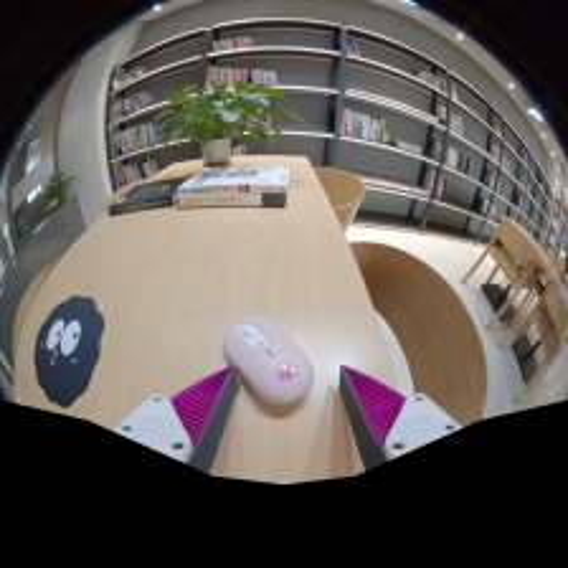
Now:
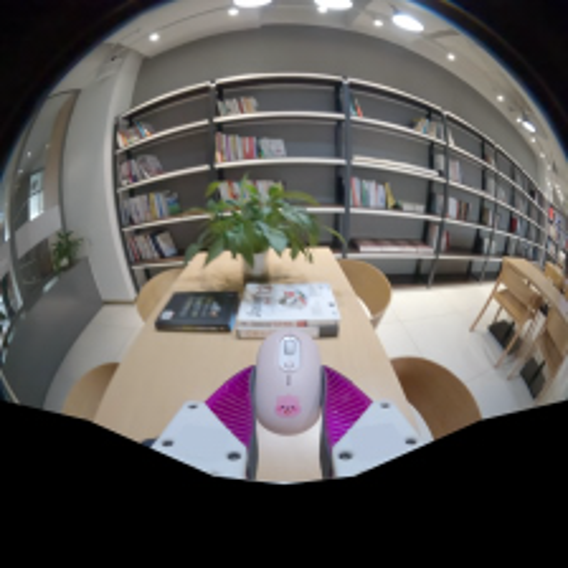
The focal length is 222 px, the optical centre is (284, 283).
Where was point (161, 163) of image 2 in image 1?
[152, 98]
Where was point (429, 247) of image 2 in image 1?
[424, 190]
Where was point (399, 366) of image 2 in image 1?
[362, 254]
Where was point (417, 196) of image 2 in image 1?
[414, 139]
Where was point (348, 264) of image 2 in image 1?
[325, 172]
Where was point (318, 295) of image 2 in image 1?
[271, 171]
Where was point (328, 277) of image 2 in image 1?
[295, 172]
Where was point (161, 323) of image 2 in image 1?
[113, 207]
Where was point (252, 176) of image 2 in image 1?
hidden
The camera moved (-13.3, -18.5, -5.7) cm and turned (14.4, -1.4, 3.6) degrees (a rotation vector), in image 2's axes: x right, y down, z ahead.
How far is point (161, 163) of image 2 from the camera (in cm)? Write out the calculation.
Same point in image 1: (152, 98)
Lens distortion: too large to triangulate
Estimated depth ≈ 175.6 cm
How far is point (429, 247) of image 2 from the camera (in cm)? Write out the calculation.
Same point in image 1: (424, 190)
Lens distortion: too large to triangulate
Estimated depth ≈ 207.4 cm
